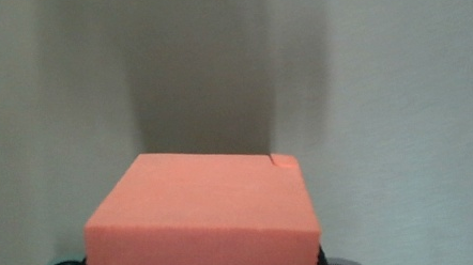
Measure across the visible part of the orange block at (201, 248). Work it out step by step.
Actual size ≈ 6.1 cm
Endpoints: (86, 248), (318, 248)
Size in pixels = 318 − 86 = 232 px
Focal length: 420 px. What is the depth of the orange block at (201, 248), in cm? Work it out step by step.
Distance = focal length × actual size / size in pixels = 420 × 6.1 / 232 = 11.0 cm
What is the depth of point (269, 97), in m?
0.206
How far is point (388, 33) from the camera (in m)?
0.192
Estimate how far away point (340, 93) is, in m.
0.200
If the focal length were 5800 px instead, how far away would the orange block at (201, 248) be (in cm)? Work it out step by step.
Distance = focal length × actual size / size in pixels = 5800 × 6.1 / 232 = 152.5 cm
